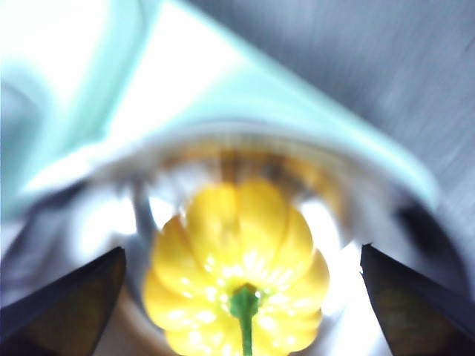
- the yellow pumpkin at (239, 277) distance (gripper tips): 13mm
